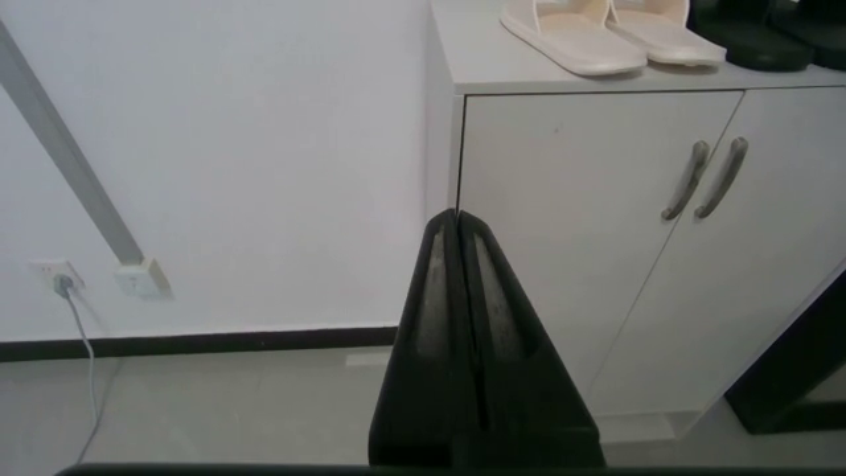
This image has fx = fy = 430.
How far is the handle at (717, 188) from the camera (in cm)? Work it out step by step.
Actual span ≈ 9.6 cm
Edge pixels: (702, 218), (744, 139)
Apparent span = √((744 − 702)² + (218 − 139)²) = 89 px
Distance from the camera = focal length × actual span ÷ apparent span = 430 × 9.6 ÷ 89 = 46.4 cm
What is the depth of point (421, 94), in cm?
68.1
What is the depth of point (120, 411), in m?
0.965
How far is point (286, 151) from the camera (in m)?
0.733
